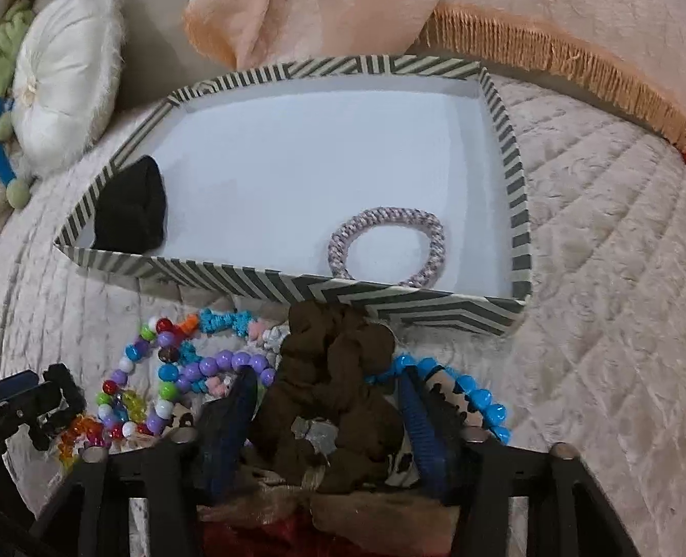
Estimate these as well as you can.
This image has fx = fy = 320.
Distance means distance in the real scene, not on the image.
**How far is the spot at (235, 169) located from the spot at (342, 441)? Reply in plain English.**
The segment joining the spot at (235, 169) and the spot at (342, 441) has a length of 20.5 cm.

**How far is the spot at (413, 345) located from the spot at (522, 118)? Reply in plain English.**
The segment joining the spot at (413, 345) and the spot at (522, 118) has a length of 21.9 cm.

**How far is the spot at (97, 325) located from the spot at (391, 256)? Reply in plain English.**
The segment joining the spot at (97, 325) and the spot at (391, 256) has a length of 20.2 cm.

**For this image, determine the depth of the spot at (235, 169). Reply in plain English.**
The spot at (235, 169) appears at a camera distance of 22.2 cm.

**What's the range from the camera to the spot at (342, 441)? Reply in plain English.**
The depth of the spot at (342, 441) is 9.4 cm.

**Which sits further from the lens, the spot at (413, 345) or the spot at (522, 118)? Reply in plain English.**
In this photo, of the spot at (522, 118) and the spot at (413, 345), the more distant one is the spot at (522, 118).

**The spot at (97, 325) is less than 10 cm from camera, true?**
no

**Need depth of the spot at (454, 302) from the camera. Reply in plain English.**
In this image, the depth of the spot at (454, 302) is roughly 10.9 cm.

